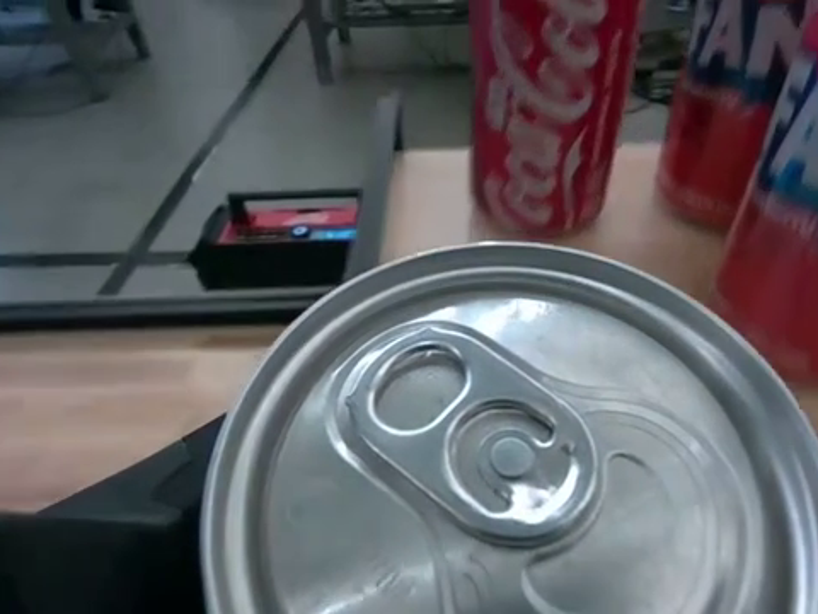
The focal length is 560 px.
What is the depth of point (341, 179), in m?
2.203
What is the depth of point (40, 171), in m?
2.374
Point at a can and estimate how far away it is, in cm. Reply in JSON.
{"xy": [553, 45], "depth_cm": 18.9}
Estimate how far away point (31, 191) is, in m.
2.261
